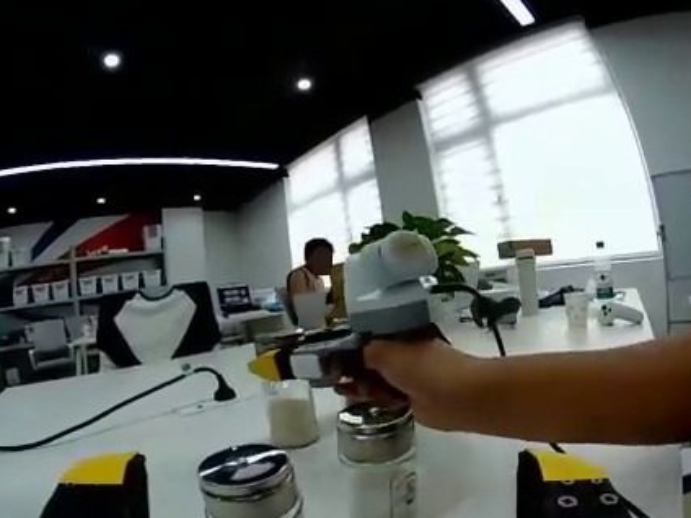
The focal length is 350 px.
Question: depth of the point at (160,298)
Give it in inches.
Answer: around 44.5 in

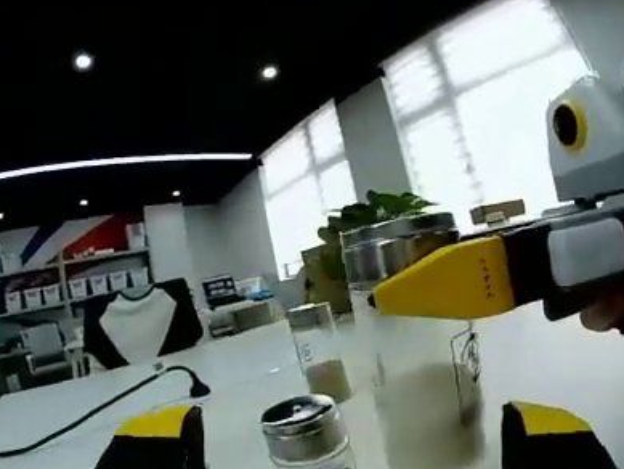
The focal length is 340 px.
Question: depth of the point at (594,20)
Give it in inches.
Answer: around 52.7 in

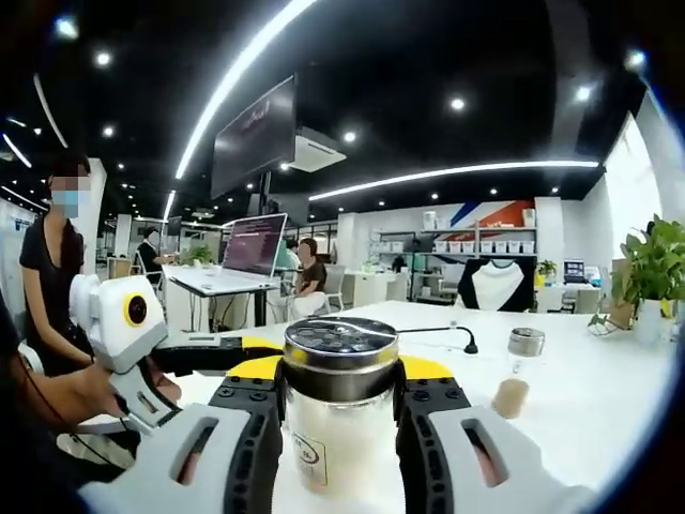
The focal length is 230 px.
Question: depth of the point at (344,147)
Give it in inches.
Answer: around 137.9 in

